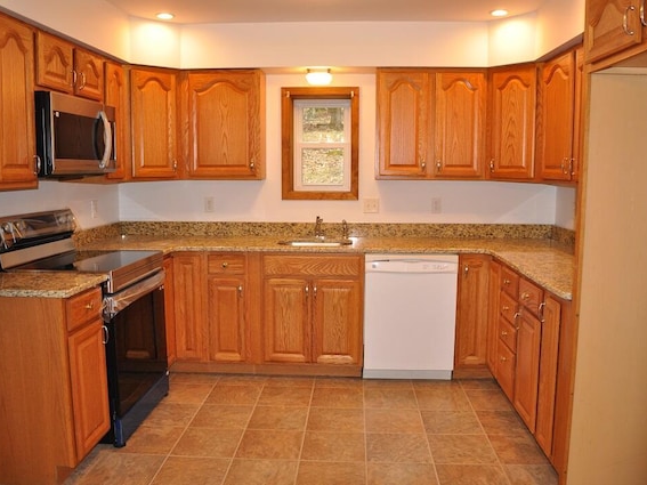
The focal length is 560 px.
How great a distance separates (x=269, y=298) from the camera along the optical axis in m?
3.79

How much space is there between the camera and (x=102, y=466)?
2.73 meters

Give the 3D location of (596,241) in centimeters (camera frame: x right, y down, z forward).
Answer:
(105, 0, 214)

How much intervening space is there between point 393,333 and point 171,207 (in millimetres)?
1946

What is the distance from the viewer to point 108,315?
276cm

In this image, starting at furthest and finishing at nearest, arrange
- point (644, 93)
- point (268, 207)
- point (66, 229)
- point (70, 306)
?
point (268, 207) → point (66, 229) → point (70, 306) → point (644, 93)

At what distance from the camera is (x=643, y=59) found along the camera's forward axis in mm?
1883

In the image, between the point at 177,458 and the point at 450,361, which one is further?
the point at 450,361

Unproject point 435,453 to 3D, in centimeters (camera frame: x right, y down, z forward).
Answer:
(56, 107, 283)

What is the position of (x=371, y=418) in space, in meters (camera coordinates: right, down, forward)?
(0.28, 1.01, 3.23)

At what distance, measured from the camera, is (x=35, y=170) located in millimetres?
2799

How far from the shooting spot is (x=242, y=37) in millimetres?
3886

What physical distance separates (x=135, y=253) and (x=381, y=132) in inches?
70.7

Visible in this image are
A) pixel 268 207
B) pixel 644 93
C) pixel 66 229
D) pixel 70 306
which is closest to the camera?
pixel 644 93

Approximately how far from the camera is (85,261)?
3172 millimetres

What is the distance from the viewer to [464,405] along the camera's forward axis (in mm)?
3394

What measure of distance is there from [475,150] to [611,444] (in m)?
2.17

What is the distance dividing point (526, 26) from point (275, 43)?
165cm

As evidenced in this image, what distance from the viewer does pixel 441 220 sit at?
4.21 metres

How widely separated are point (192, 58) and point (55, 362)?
92.1 inches

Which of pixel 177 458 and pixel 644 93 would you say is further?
pixel 177 458

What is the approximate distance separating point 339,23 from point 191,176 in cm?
147

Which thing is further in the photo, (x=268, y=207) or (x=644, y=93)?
(x=268, y=207)
